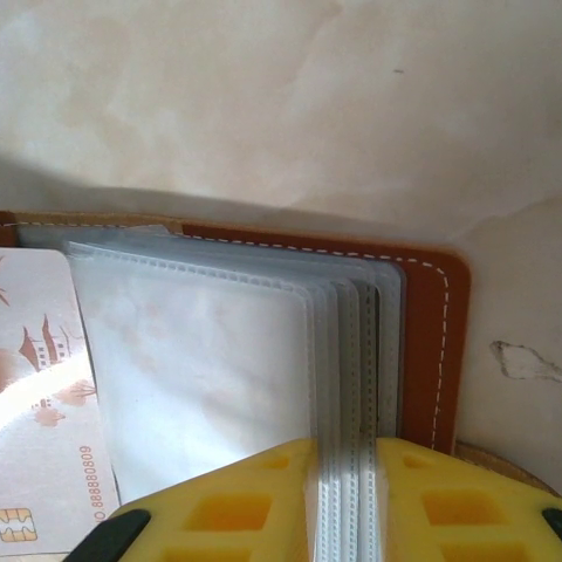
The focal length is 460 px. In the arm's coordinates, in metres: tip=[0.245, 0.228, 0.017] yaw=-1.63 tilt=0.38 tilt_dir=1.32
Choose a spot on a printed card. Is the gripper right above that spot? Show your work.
Printed card: pixel (24, 398)
Going straight down, the gripper lands at: (348, 460)
Offset right in the image ≈ -0.075 m
Offset up in the image ≈ 0.005 m
Image right, in the arm's axes = (cos(yaw), sin(yaw)) = (cos(-1.63), sin(-1.63)) = (-0.059, -0.998)
Image up, in the arm's axes = (-sin(yaw), cos(yaw)) = (0.998, -0.059)
Move = offset right × image right + offset up × image up = -0.075 × (-0.059, -0.998) + 0.005 × (0.998, -0.059) = (0.009, 0.075) m
Goal = tip + move = (0.245, 0.228) + (0.009, 0.075) = (0.254, 0.303) m
Distance to move = √(0.009² + 0.075²) = 0.076 m
Lined up (within 0.02 m)? 0.076 ≥ 0.02, so no
